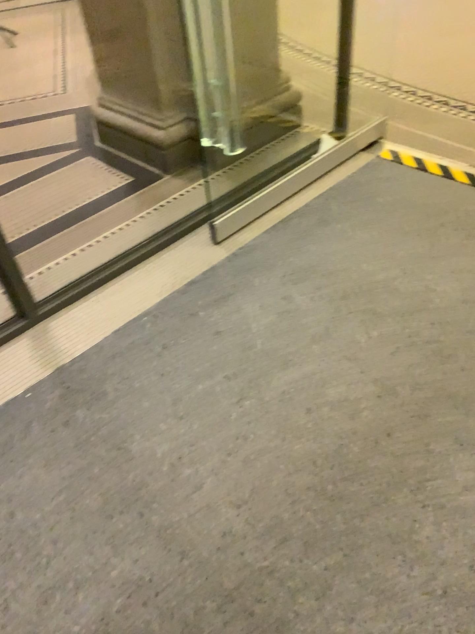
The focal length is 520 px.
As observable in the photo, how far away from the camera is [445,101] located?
10.9ft

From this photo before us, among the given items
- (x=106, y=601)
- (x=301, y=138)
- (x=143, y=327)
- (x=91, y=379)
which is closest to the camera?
(x=106, y=601)

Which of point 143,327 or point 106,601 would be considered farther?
point 143,327

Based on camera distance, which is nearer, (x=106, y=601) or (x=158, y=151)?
(x=106, y=601)

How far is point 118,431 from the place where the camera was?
64.5 inches

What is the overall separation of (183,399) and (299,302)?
1.99 ft

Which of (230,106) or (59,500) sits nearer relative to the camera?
(59,500)

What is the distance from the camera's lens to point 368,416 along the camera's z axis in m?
1.60

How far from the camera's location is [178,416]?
5.45ft

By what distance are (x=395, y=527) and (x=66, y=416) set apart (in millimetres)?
1045

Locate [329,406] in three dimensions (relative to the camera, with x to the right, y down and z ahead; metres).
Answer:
(0.29, 0.30, 1.64)

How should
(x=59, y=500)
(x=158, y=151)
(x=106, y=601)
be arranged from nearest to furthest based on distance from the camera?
(x=106, y=601)
(x=59, y=500)
(x=158, y=151)

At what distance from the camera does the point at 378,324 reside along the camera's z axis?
6.19 ft

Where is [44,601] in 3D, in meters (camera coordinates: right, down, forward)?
(-0.47, 0.71, 1.28)

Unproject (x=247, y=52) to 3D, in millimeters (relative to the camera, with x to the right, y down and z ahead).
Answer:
(91, -2136, 4332)

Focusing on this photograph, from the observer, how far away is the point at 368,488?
4.68 ft

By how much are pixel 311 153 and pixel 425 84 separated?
1290 mm

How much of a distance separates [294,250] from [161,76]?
123 centimetres

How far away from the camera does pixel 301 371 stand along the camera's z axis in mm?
1753

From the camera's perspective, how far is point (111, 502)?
4.79 ft

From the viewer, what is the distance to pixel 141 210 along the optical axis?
266cm

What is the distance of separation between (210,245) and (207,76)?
35.2 inches

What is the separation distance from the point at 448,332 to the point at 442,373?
20 cm
